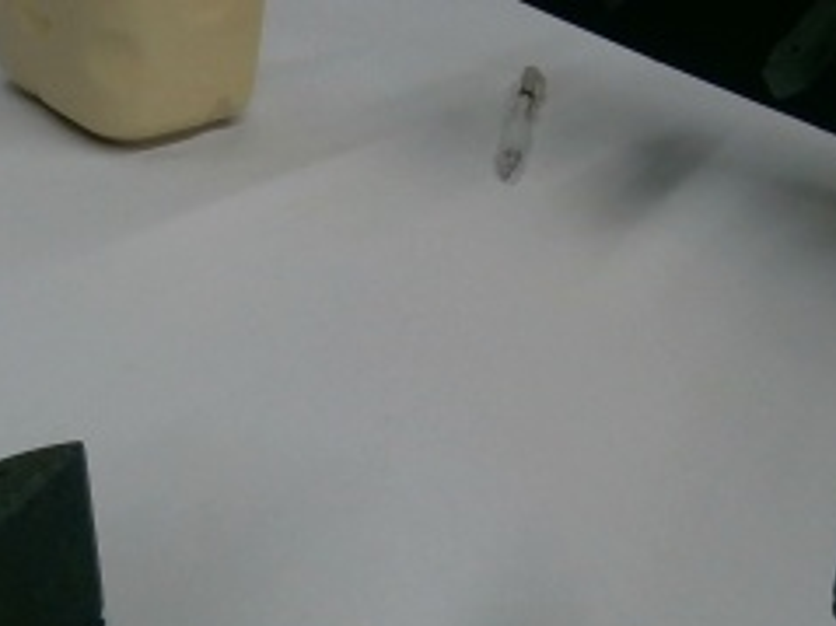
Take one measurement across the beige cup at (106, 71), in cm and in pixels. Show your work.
Actual size: about 9.3 cm
Edges: (8, 71), (253, 71)
Size in the image = 253 - 8 = 245 px
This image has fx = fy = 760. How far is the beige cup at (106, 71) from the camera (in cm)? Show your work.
Depth = focal length * actual size / size in the image = 760 * 9.3 / 245 = 28.8 cm
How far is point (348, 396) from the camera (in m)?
0.220
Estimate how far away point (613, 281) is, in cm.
30.3
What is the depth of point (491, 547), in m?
0.192
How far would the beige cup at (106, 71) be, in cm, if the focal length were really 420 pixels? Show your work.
Depth = focal length * actual size / size in the image = 420 * 9.3 / 245 = 15.9 cm
